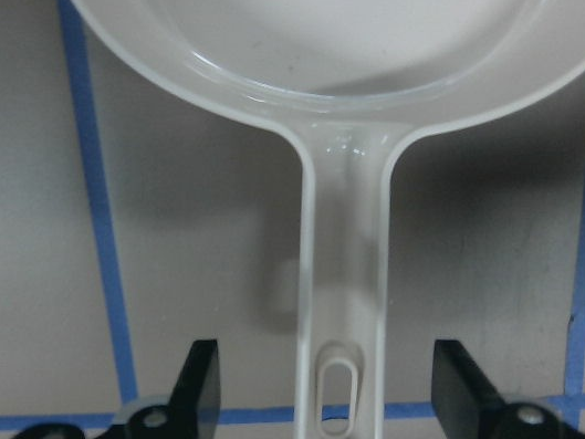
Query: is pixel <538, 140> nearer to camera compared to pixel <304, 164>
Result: No
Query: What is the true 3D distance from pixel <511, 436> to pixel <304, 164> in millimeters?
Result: 105 mm
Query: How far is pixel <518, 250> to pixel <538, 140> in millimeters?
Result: 54 mm
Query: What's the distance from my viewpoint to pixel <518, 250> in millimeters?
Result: 257 mm
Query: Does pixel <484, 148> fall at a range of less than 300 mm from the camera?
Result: Yes
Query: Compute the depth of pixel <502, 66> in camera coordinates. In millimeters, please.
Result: 212 mm
